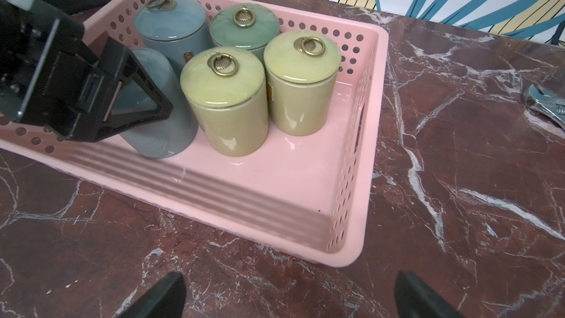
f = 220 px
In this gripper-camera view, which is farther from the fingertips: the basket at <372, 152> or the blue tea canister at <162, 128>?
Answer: the blue tea canister
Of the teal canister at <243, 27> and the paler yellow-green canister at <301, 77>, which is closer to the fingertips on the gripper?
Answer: the paler yellow-green canister
